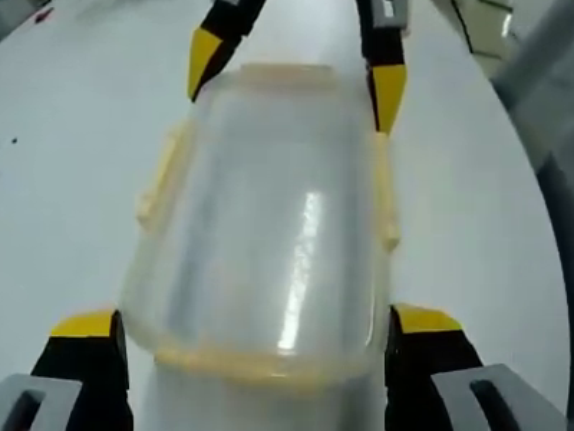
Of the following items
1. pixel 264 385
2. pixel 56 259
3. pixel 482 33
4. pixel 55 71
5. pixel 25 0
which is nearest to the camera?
pixel 264 385

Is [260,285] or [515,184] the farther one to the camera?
[515,184]

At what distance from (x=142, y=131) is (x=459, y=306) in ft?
0.993

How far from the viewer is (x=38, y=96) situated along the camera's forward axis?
309 millimetres

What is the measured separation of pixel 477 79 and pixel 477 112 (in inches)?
2.79

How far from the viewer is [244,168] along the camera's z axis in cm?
20.8

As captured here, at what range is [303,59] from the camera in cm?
30.9

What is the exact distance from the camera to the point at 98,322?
0.293ft

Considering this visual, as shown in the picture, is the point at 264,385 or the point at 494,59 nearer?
the point at 264,385

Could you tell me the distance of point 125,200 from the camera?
22.1 cm

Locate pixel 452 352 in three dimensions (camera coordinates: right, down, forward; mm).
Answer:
(51, 43, 76)

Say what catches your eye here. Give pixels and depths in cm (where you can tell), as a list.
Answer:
- white table [17,197]: 22.1 cm
- clear plastic container [269,219]

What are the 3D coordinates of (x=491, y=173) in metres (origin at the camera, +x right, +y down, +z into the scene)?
(0.185, -0.030, 0.228)

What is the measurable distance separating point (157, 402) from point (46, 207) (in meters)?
0.198

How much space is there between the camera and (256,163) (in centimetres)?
21.1

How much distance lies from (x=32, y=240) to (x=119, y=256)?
101 millimetres

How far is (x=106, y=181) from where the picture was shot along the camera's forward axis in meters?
0.230

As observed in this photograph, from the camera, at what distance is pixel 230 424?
0.476ft
